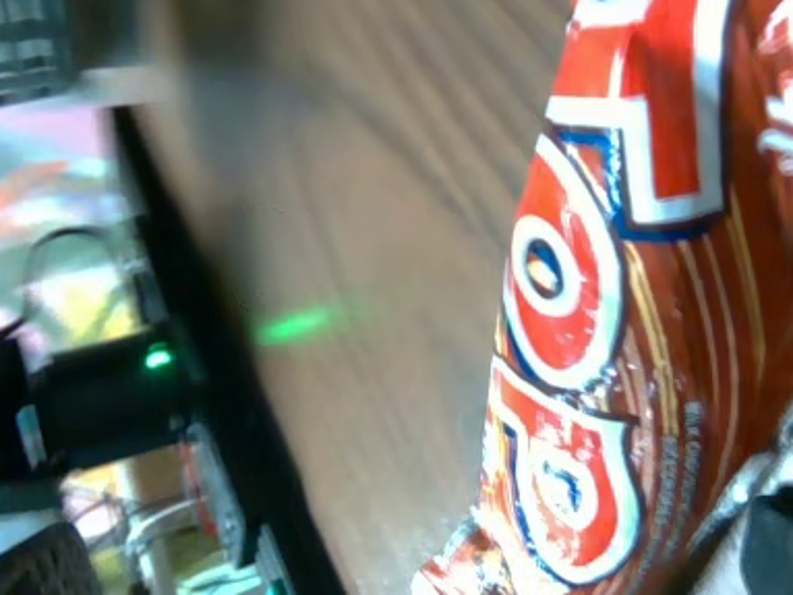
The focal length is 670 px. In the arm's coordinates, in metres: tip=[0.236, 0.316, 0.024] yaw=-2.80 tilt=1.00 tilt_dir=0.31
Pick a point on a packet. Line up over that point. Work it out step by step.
Packet: at (649, 303)
Where the gripper would land: (541, 506)
Gap right in the image ≈ 0.014 m
Gap up in the image ≈ 0.040 m
Image right, in the arm's axes = (cos(yaw), sin(yaw)) = (cos(-2.80), sin(-2.80)) = (-0.942, -0.335)
Image up, in the arm's axes = (-sin(yaw), cos(yaw)) = (0.335, -0.942)
Move = gap right × image right + gap up × image up = 0.014 × (-0.942, -0.335) + 0.040 × (0.335, -0.942) = (0.000, -0.042) m
New position = tip + move = (0.236, 0.316) + (0.000, -0.042) = (0.236, 0.274) m
Length of the move = √(0.000² + (-0.042)²) = 0.042 m
Lined up before the move (within 0.02 m)? 0.042 ≥ 0.02, so no
